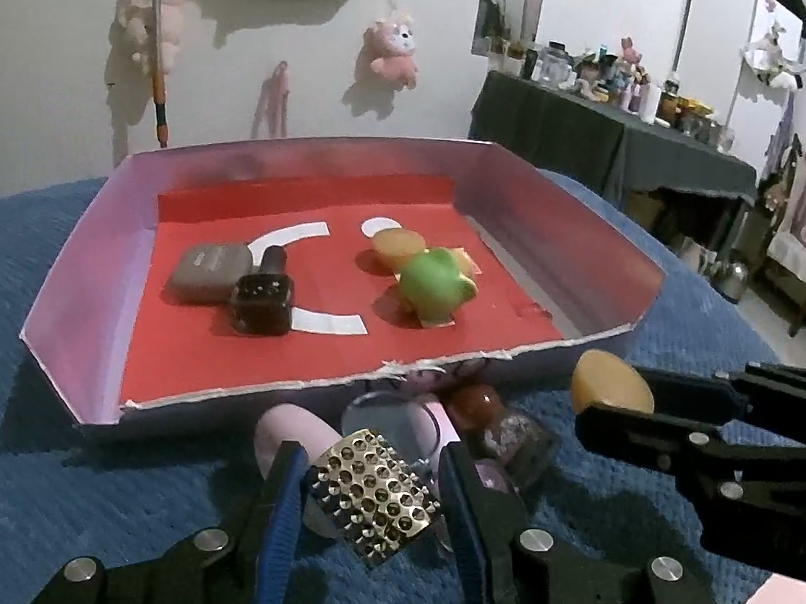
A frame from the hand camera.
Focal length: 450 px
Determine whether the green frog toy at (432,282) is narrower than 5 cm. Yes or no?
yes
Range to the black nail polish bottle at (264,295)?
24.0 cm
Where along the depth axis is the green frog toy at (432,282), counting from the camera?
25.4 cm
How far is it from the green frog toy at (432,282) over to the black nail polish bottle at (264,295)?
9.6 cm
